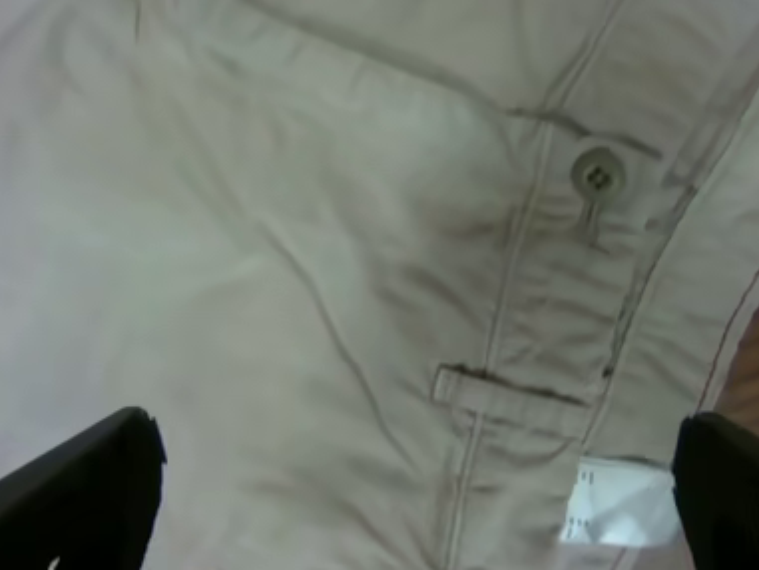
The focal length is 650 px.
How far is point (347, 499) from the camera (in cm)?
26.3
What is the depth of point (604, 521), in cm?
24.9
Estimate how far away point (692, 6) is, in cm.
20.8
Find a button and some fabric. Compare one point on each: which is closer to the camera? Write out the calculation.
Button: pixel (596, 174), depth ≈ 22.5 cm
Fabric: pixel (220, 208), depth ≈ 24.8 cm
Depths: 22.5 < 24.8
Answer: button
